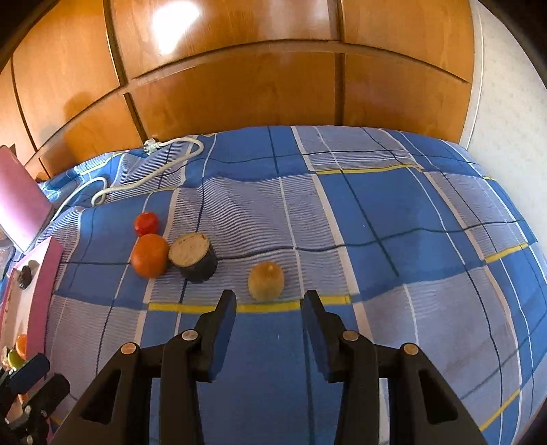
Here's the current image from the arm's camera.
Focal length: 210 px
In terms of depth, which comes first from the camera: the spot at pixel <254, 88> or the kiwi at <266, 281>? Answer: the kiwi at <266, 281>
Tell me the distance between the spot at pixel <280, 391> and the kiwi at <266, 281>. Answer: about 2.9 inches
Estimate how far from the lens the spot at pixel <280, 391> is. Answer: about 4.1 inches
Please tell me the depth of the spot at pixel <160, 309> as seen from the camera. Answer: about 5.8 inches
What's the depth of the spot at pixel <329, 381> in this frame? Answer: about 2.4 inches
